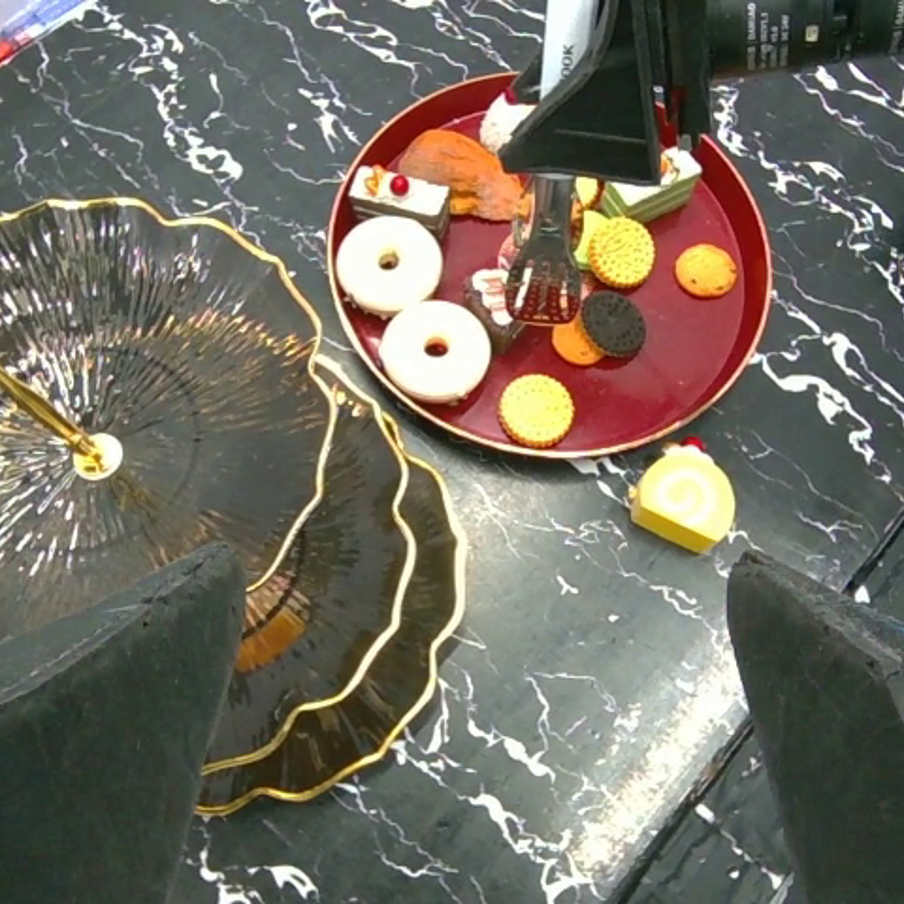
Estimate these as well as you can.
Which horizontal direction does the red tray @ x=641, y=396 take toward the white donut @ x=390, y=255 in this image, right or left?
Left.
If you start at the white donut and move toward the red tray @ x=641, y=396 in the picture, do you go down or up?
Down.
